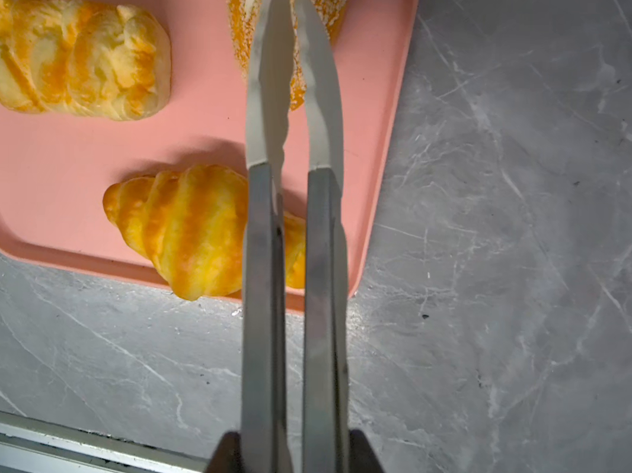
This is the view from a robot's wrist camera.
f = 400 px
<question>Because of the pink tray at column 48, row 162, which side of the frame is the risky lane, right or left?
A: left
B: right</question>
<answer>A</answer>
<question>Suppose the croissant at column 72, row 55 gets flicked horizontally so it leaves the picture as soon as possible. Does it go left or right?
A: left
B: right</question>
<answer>A</answer>
